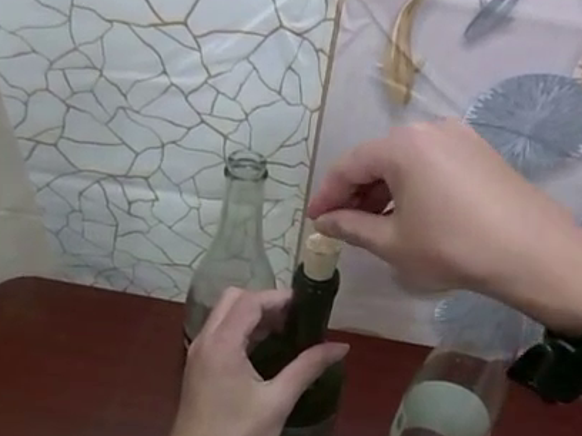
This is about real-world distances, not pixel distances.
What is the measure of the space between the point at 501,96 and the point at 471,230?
275 mm

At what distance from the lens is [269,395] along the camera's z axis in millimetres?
419

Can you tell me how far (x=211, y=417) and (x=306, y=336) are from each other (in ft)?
0.272

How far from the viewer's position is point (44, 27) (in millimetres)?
534

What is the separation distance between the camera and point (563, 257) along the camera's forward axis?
10.87 inches

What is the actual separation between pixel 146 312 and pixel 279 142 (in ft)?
0.985

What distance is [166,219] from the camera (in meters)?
0.678

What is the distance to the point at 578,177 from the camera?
0.564 meters

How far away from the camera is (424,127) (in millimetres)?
317

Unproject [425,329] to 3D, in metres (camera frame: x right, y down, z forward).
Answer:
(0.143, 0.131, 0.727)

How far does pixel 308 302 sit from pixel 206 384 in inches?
3.32

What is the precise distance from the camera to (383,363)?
741 millimetres

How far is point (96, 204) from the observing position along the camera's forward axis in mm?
678

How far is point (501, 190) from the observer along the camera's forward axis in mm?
296

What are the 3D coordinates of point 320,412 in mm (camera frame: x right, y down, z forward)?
(21, 150, 471)

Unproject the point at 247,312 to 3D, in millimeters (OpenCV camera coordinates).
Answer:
(-28, 67, 434)
